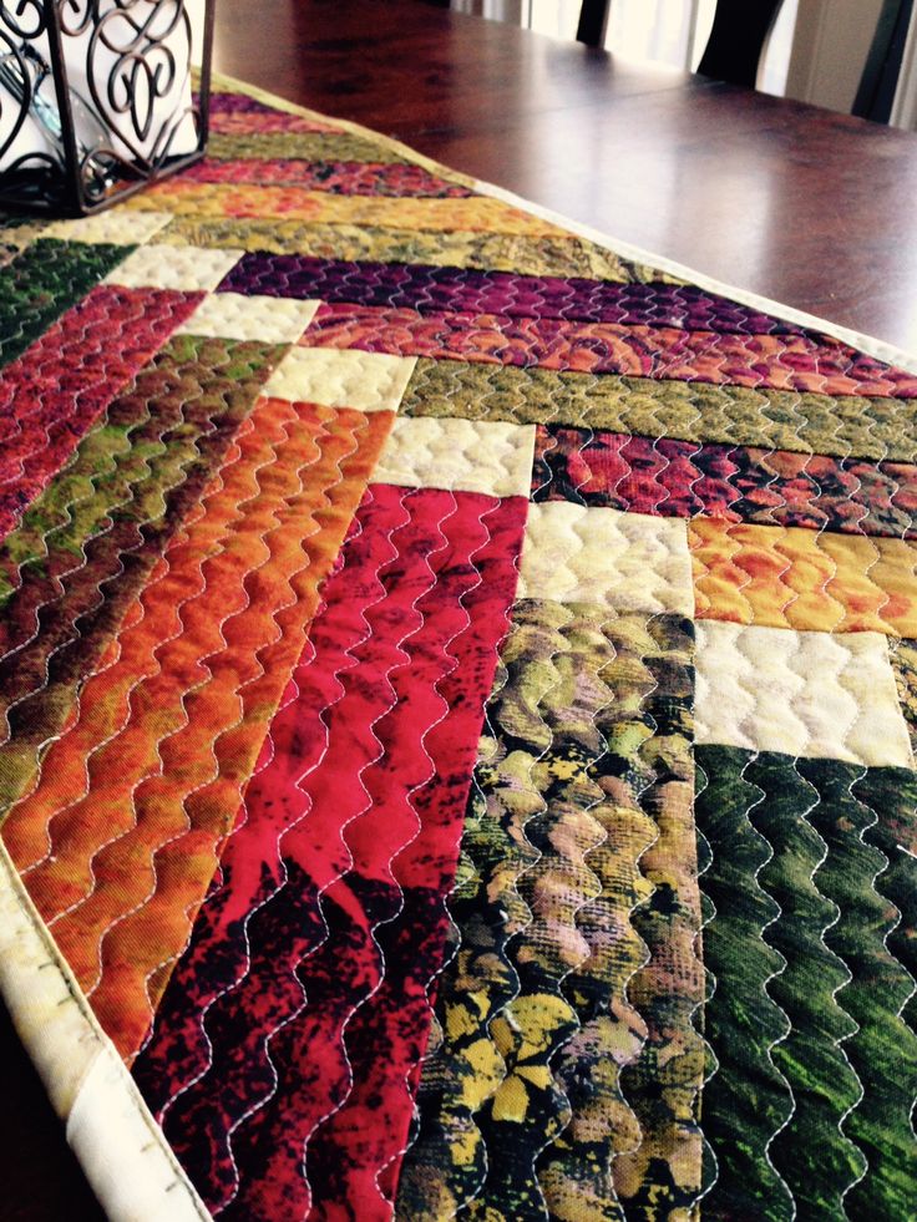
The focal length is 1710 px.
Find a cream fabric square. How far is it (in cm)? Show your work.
Position in the image: (606, 558)
Edge pixels: (523, 544), (690, 573)
Apparent size = √((690 - 523)² + (573 - 544)²) = 169 px
Real size ≈ 5.7 cm
Depth = focal length · real size / apparent size = 1710 · 5.7 / 169 = 57.7 cm
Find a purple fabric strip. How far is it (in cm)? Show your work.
Position in the image: (494, 292)
Edge pixels: (229, 272), (802, 331)
Apparent size = √((802 - 229)² + (331 - 272)²) = 576 px
Real size ≈ 25.7 cm
Depth = focal length · real size / apparent size = 1710 · 25.7 / 576 = 76.3 cm
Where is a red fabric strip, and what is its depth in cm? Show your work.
Position in the image: (339, 873)
Edge pixels: (244, 1217), (449, 495)
Apparent size = √((449 - 244)² + (1217 - 495)²) = 751 px
Real size ≈ 20.0 cm
Depth = focal length · real size / apparent size = 1710 · 20.0 / 751 = 45.5 cm
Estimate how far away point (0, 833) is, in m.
0.465
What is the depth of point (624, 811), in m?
0.479
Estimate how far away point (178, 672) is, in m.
0.520
